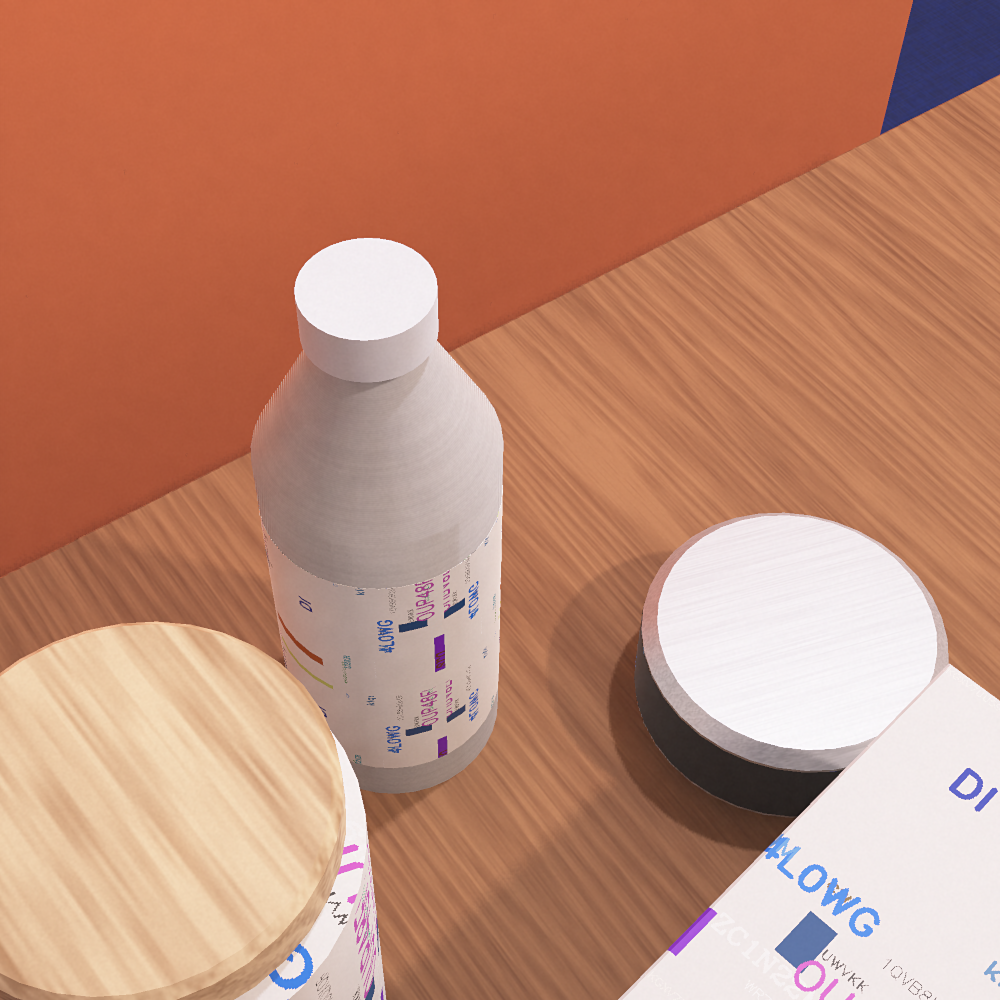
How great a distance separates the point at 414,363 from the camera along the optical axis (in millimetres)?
354

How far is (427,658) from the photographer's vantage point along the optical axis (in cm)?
41.6

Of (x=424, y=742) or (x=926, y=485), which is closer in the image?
(x=424, y=742)

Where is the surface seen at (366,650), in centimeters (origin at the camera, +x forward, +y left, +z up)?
(41.0, 3.3, -3.7)

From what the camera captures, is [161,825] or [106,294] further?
[106,294]

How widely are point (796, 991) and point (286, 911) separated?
11.3 centimetres

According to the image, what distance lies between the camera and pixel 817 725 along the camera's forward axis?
44.4 centimetres

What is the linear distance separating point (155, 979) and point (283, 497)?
0.12 metres

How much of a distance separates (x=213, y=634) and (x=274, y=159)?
405 millimetres

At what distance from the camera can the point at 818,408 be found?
55.7 cm

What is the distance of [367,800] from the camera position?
46.7cm

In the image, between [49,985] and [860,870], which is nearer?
[49,985]

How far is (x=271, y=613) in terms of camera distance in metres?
0.51

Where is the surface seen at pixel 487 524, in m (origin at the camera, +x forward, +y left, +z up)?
(0.394, 0.003, -0.006)

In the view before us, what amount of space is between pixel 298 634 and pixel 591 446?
15.8cm

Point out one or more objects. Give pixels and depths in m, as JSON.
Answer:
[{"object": "can", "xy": [780, 656], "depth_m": 0.457}]

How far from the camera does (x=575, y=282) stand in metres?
0.89

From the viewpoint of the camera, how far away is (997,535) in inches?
20.71
